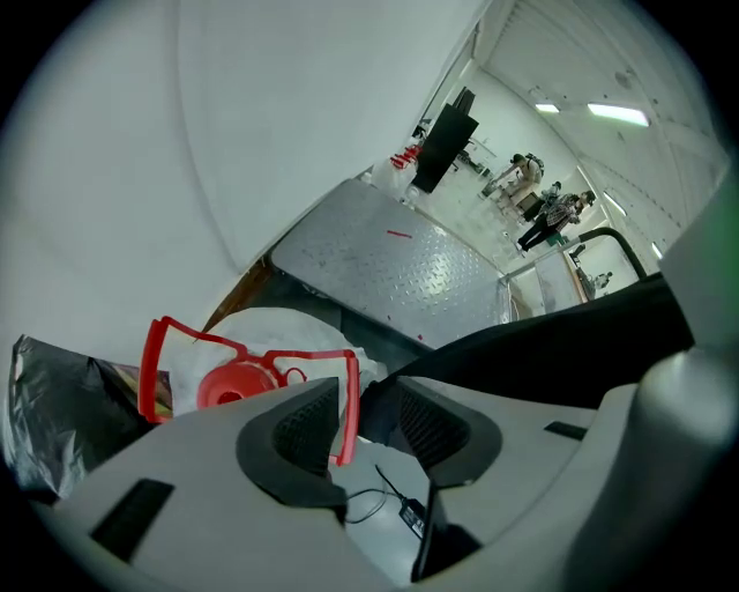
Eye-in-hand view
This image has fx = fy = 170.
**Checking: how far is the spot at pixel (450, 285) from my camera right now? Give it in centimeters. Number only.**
71.4

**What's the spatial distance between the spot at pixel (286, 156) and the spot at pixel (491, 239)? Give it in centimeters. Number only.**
275.5

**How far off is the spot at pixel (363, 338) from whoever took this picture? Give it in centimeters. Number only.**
69.7

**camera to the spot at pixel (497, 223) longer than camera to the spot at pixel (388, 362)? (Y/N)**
Y

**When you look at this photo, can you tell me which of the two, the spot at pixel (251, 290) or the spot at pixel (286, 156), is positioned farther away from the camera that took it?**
spot at pixel (251, 290)

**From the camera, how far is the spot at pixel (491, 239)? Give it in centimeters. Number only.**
219.4

